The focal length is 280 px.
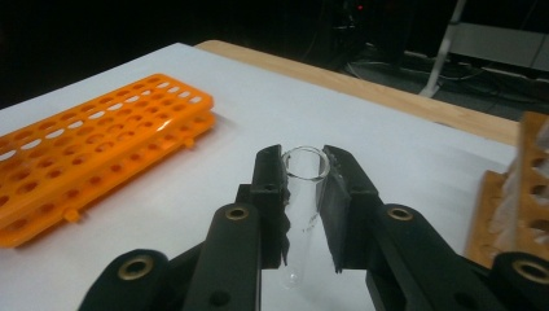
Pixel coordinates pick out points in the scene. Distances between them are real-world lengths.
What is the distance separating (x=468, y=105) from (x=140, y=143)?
1.722m

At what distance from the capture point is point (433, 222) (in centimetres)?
25.5

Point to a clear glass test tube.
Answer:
[302, 207]

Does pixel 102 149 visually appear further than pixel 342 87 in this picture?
No

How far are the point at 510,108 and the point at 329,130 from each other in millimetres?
1631

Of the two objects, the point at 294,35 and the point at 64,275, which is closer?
the point at 64,275

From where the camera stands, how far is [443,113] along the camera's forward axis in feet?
1.374

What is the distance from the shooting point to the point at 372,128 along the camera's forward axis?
1.191ft

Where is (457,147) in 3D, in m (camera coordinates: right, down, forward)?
(0.218, -0.009, 0.331)

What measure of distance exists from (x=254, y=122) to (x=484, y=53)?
152.6 centimetres

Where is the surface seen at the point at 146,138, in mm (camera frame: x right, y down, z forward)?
(-132, -18, 291)

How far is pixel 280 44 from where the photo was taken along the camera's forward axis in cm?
159.8

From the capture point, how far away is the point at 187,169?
0.319 m

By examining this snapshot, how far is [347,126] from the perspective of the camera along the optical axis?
37.0cm

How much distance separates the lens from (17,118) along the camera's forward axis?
41.2 cm

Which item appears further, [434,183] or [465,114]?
[465,114]

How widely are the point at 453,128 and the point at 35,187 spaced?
45.8 centimetres

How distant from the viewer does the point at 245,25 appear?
5.285ft
